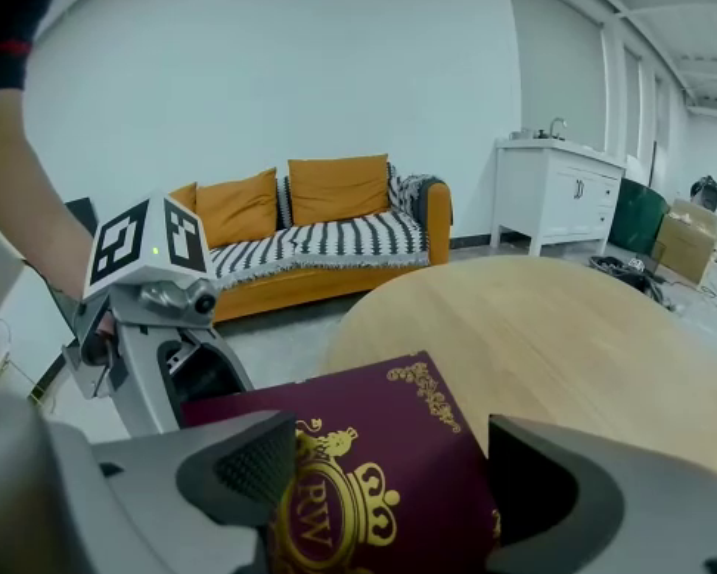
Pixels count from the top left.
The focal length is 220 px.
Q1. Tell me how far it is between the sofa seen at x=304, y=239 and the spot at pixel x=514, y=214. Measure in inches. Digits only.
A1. 54.3

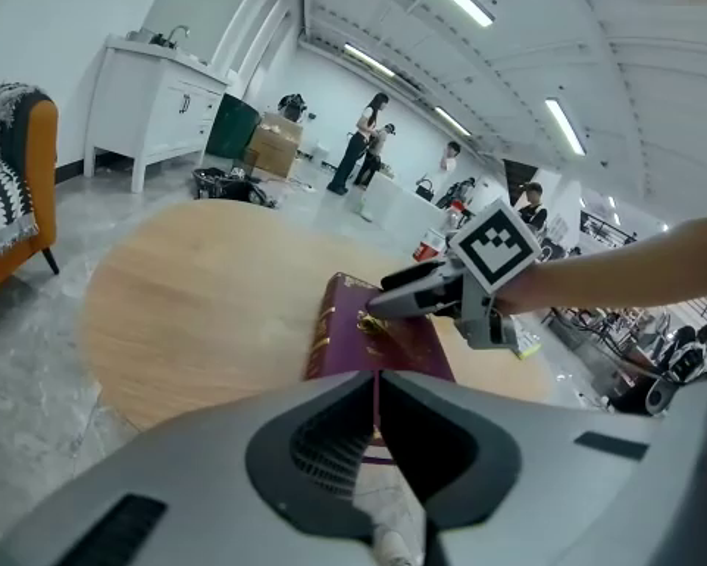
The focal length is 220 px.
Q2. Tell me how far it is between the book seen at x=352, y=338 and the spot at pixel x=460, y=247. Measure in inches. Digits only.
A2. 5.5

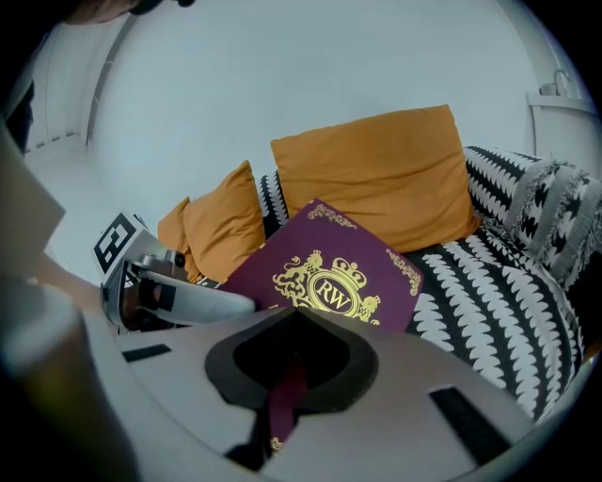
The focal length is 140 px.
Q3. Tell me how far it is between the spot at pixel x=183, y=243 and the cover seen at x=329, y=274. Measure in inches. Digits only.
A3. 31.5

